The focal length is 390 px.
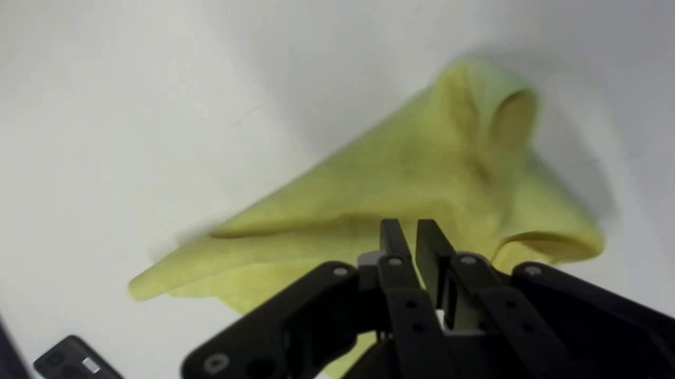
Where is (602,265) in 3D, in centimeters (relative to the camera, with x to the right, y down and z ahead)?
(19.6, 5.5, 28.8)

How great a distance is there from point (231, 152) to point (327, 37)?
114 millimetres

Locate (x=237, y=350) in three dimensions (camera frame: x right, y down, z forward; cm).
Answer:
(-2.3, 3.5, 8.6)

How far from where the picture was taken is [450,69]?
0.828 ft

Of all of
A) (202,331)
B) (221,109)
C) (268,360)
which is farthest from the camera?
(202,331)

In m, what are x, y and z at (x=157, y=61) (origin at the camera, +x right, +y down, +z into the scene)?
(-0.135, -0.097, 0.287)

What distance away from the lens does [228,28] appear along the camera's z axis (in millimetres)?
270

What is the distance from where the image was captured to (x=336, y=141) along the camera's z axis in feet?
0.941

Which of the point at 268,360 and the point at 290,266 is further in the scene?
the point at 290,266

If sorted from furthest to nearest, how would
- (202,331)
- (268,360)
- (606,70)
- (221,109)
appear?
(202,331) → (221,109) → (606,70) → (268,360)

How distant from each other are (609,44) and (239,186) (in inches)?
10.72

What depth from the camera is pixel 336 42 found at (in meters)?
0.261

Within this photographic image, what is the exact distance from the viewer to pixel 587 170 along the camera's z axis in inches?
10.47

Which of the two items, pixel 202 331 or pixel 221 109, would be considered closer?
pixel 221 109

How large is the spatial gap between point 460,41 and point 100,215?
331 mm

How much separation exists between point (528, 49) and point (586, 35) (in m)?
0.033

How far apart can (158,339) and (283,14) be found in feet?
1.097

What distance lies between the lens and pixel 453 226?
28.0 cm

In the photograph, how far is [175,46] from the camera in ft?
0.921

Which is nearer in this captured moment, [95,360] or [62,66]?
[62,66]

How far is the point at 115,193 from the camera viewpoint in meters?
0.337

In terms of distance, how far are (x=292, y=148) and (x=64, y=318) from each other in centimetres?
32.5

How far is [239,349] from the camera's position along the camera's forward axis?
0.086 metres
